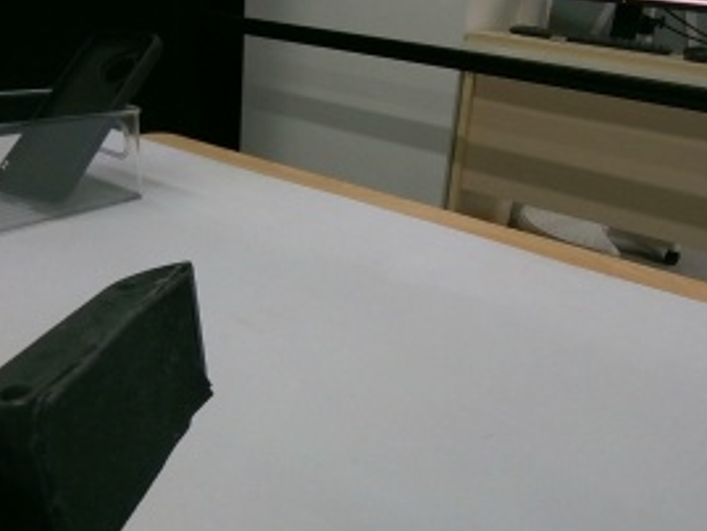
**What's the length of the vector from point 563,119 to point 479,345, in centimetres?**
122.7 cm

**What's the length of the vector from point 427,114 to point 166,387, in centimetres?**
154.9 cm

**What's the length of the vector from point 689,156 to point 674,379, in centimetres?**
116.8 cm

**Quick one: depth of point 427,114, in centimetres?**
155.2 cm

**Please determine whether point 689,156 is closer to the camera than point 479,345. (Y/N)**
N

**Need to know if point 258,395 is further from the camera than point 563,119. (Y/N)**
N

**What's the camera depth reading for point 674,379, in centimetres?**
29.4 cm

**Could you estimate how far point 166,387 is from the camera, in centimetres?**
8.4 cm

